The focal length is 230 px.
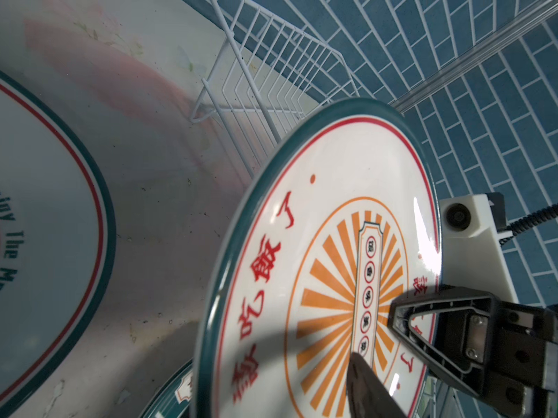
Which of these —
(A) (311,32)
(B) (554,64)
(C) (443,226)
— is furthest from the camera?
(B) (554,64)

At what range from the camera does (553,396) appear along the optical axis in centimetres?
11.6

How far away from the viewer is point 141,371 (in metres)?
0.17

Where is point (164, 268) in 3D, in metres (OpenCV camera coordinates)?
(-0.103, 0.052, 0.215)

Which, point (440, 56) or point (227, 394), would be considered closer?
point (227, 394)

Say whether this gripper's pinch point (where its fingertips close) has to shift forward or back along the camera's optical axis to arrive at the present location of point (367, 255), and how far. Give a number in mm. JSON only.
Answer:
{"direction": "forward", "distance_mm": 34}

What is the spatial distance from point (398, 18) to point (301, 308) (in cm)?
63.8

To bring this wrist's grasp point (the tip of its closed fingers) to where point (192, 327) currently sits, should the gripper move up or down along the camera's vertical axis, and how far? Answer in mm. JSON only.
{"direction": "down", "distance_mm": 43}

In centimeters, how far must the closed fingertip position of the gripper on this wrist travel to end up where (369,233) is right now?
7.2

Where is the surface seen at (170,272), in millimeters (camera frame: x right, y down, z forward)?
(-99, 55, 217)

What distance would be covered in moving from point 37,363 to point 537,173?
85.8 centimetres

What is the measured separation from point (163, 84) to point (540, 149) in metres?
0.80

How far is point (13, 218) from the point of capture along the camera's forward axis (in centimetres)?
14.1

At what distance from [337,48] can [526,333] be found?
1.896 ft

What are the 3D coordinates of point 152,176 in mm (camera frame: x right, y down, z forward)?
(-124, -29, 240)

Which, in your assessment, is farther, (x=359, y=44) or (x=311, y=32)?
(x=359, y=44)

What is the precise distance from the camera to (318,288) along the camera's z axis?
0.09 metres

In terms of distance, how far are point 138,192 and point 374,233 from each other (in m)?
0.21

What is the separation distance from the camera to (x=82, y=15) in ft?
0.84

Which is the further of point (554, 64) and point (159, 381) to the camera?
point (554, 64)

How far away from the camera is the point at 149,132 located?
0.842ft

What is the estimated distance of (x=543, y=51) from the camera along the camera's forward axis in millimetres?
558

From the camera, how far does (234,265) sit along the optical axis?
0.06 m

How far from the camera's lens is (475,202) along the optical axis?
0.16 metres

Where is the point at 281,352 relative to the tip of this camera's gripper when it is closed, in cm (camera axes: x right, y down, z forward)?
(-0.3, -1.3, -1.3)

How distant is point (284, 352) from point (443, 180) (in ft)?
2.50

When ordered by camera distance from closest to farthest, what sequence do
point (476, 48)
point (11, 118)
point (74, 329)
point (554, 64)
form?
point (74, 329), point (11, 118), point (554, 64), point (476, 48)
